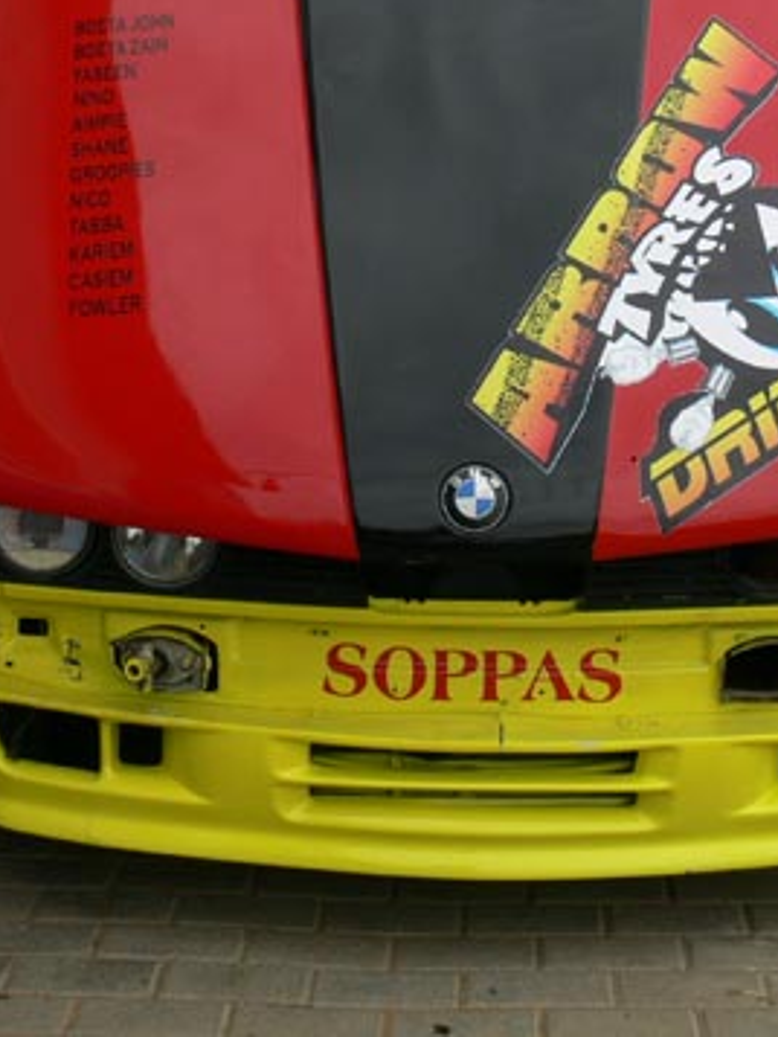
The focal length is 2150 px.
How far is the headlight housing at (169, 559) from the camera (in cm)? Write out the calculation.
Edge pixels: (111, 545), (214, 560)
Real span: about 14.9 cm
Apparent span = sqrt((214 - 111)^2 + (560 - 545)^2) = 104 px
Depth = focal length * real span / apparent span = 2150 * 14.9 / 104 = 308.0 cm
